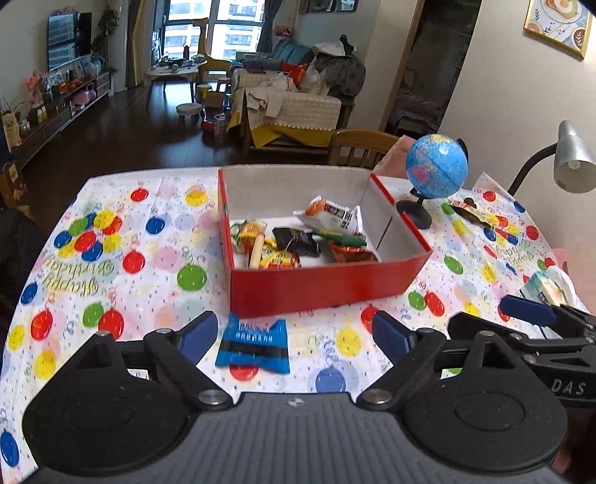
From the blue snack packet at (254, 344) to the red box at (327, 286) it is 11.5 cm.
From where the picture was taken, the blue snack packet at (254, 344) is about 30.6 cm away.
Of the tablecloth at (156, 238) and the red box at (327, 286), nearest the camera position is the red box.
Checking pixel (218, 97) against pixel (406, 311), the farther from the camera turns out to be pixel (218, 97).
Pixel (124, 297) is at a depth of 34.0 cm.
